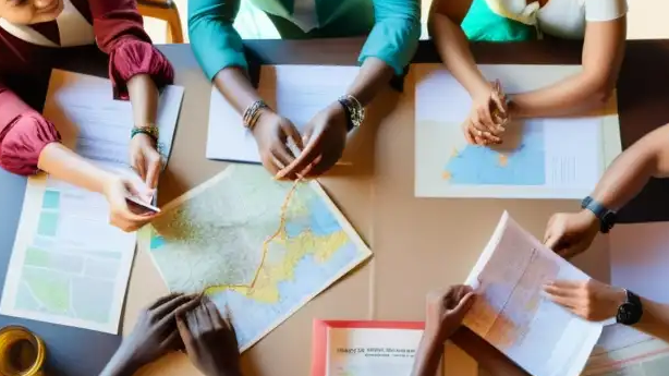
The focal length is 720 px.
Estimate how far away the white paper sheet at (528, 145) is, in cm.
140.1
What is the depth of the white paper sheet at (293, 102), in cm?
144.9
